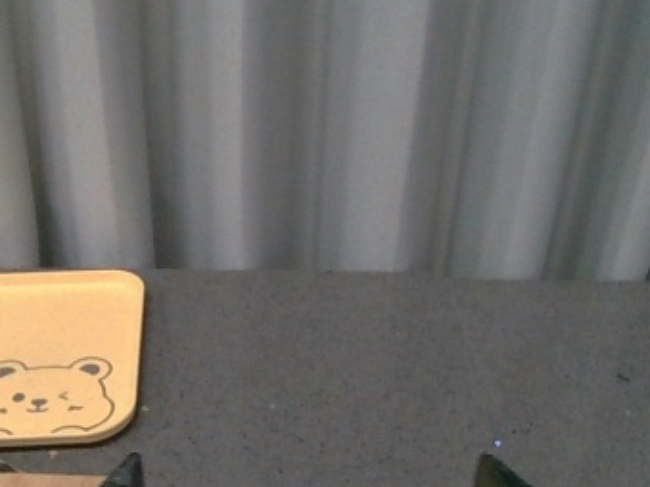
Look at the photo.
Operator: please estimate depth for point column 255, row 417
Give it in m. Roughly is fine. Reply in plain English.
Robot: By my estimate, point column 255, row 417 is 0.52 m from the camera.
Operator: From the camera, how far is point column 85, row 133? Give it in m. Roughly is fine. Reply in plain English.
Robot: By my estimate, point column 85, row 133 is 0.66 m from the camera.
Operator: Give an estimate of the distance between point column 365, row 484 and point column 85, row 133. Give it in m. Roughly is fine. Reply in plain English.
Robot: Point column 365, row 484 and point column 85, row 133 are 0.39 m apart.
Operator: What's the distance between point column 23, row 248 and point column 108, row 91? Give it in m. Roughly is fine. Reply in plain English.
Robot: The vector from point column 23, row 248 to point column 108, row 91 has a length of 0.18 m.
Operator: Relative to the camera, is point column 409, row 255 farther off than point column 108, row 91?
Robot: Yes
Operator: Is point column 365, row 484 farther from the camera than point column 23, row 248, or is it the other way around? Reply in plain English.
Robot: Between point column 365, row 484 and point column 23, row 248, the object deeper in the scene is point column 23, row 248.
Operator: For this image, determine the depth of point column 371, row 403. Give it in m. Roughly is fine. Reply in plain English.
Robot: The image puts point column 371, row 403 at a depth of 0.55 m.
